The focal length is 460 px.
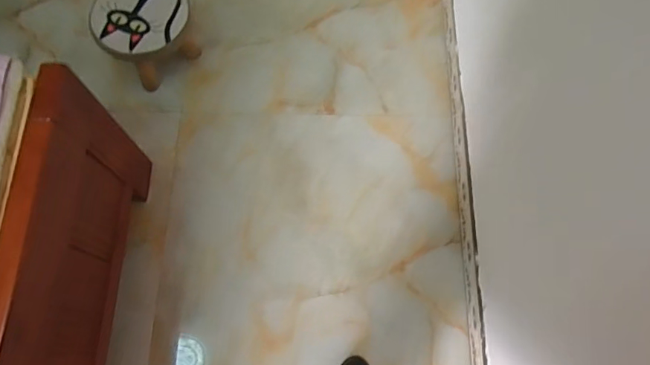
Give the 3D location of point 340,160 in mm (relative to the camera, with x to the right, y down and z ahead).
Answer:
(43, -59, 1287)

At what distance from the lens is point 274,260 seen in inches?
47.05

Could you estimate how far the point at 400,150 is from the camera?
1.294 metres

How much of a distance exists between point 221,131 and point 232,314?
516mm

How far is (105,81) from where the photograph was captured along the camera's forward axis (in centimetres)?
150.5

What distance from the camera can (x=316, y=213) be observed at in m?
1.235

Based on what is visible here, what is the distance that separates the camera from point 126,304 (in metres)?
1.111

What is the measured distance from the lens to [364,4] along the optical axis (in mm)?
1411

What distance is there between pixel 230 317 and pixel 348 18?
3.029 feet

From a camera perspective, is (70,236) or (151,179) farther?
(151,179)

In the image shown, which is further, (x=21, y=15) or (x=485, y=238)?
(x=21, y=15)

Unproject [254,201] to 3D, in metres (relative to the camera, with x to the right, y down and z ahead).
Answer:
(-0.192, 0.053, 1.245)

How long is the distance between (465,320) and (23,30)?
1587 millimetres

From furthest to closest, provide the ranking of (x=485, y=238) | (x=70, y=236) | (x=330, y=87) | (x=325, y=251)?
(x=330, y=87), (x=325, y=251), (x=485, y=238), (x=70, y=236)

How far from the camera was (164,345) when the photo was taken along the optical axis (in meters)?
1.102

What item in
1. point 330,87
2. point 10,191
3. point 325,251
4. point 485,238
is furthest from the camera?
point 330,87

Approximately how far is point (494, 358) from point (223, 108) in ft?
3.132

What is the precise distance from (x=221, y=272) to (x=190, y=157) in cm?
34.6

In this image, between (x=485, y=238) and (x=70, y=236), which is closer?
(x=70, y=236)

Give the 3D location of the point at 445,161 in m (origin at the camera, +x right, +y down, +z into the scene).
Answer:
(0.325, -0.056, 1.280)

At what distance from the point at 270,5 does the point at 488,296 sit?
3.410 feet

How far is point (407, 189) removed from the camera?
1270 mm

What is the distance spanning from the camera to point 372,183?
127.5cm
